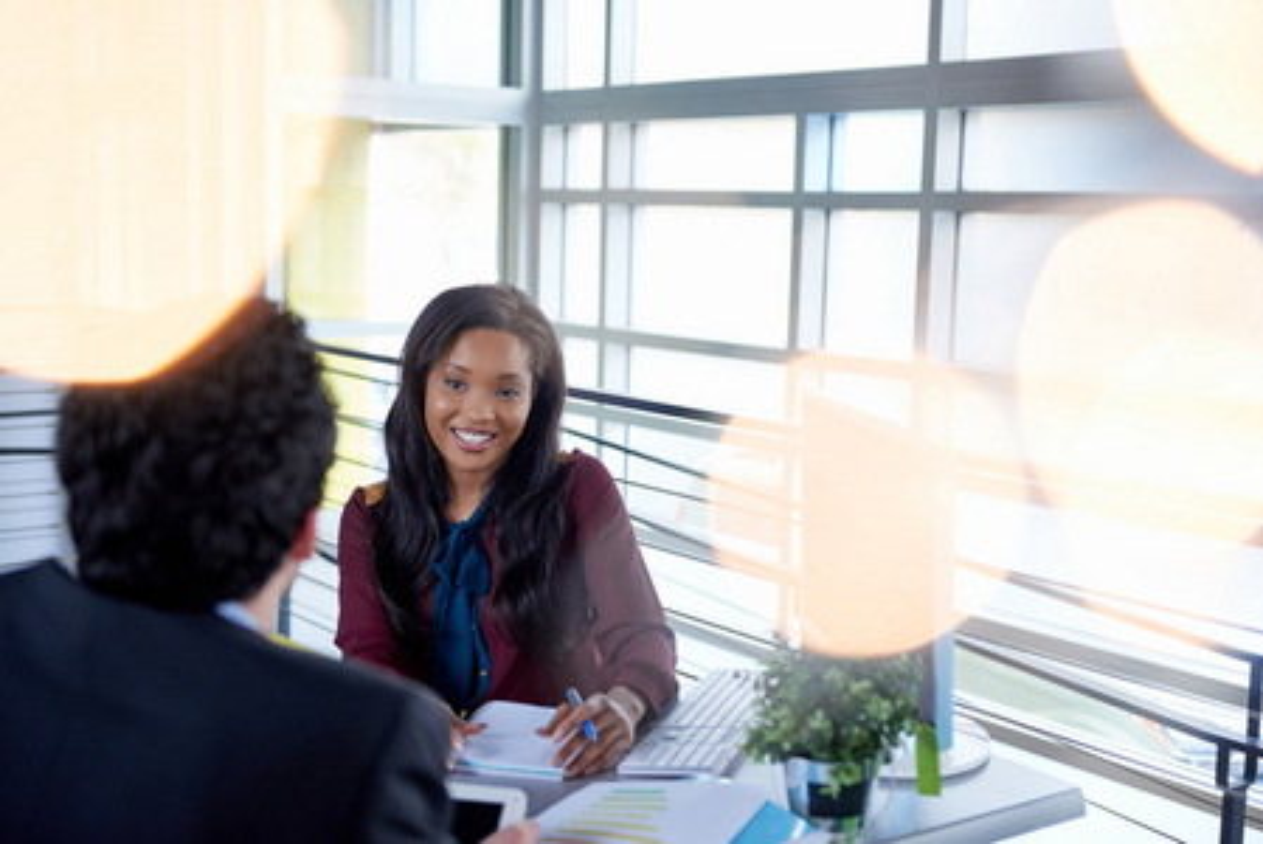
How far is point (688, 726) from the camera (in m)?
1.541
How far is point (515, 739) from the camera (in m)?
1.489
